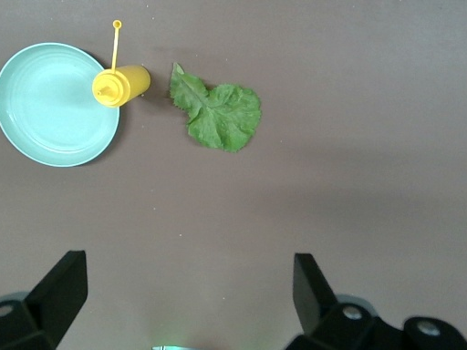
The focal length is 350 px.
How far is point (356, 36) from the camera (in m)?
0.55
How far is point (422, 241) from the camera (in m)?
0.63
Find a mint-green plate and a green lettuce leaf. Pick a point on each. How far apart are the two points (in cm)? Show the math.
Mint-green plate: at (51, 117), depth ≈ 57.8 cm
Green lettuce leaf: at (225, 112), depth ≈ 57.2 cm
Offset across the image ≈ 28.6 cm
Depth offset = 57.8 - 57.2 = 0.6 cm
Total distance = √(offset across the image² + depth offset²) = √(28.6² + 0.6²) = 28.6 cm
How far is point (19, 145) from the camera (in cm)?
57.2
